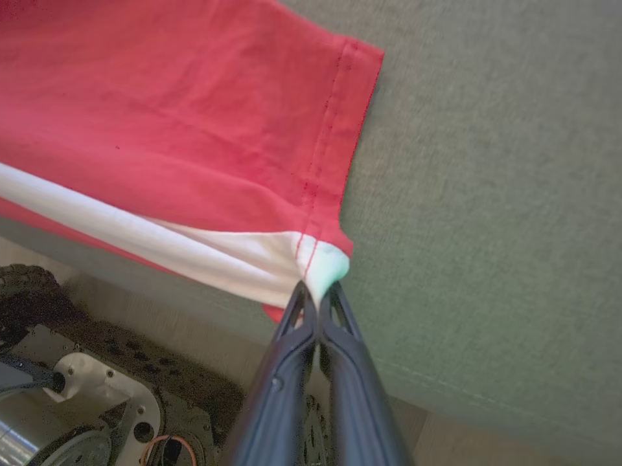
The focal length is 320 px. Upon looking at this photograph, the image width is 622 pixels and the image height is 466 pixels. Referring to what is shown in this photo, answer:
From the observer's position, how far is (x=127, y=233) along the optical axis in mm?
178

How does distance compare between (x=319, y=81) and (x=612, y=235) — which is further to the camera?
(x=319, y=81)

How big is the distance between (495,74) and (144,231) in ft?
0.681

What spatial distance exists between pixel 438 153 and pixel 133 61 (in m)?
0.189

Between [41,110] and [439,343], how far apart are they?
10.73 inches

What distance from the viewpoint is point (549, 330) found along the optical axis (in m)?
0.148

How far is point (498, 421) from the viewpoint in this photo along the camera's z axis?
0.150 m

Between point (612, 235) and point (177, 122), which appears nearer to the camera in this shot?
point (612, 235)

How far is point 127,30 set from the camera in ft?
0.671

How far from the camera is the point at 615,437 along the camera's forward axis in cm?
13.5

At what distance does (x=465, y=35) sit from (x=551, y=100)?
57 mm

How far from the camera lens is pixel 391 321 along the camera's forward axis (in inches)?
6.62

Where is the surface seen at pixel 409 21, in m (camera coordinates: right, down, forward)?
(0.055, -0.119, 0.186)

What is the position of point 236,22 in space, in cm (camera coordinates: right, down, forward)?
(-4.3, -12.1, 19.2)

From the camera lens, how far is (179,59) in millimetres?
196

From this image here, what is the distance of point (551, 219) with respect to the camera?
155 mm

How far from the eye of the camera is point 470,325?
6.23 inches

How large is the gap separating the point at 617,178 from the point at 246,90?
197mm

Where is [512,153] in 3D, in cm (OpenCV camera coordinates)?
(10.3, -4.0, 16.4)

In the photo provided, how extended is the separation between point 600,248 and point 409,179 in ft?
0.317
